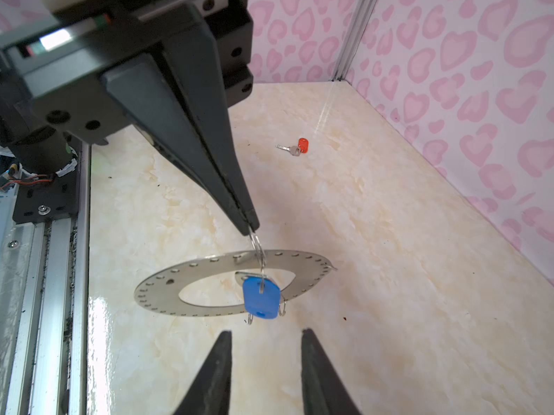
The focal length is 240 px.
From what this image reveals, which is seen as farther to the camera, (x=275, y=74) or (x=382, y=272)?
(x=275, y=74)

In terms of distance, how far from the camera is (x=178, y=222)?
0.354 meters

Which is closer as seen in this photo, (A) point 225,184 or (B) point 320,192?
(A) point 225,184

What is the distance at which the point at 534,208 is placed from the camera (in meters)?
0.473

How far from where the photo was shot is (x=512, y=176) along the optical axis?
492 millimetres

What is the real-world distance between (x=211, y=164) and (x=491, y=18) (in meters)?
0.668

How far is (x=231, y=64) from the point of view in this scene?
135mm

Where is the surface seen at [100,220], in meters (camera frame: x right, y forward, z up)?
(-0.256, 0.329, -0.018)

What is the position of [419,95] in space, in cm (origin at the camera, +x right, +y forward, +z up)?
(36.1, 61.9, 26.7)

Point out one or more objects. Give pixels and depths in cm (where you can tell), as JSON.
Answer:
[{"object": "red-tagged key", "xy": [301, 145], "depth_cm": 51.8}, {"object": "keyring", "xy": [186, 277]}, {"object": "blue-tagged key", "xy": [261, 297], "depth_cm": 14.0}]

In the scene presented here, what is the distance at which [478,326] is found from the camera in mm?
363

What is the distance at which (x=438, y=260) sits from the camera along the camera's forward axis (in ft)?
1.376

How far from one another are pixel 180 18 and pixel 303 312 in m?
0.312

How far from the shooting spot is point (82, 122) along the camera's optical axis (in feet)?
0.317

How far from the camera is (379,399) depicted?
279mm

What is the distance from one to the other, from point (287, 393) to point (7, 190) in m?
0.460

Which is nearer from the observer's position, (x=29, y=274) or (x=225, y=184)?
(x=225, y=184)

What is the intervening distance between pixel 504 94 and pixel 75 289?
777 mm
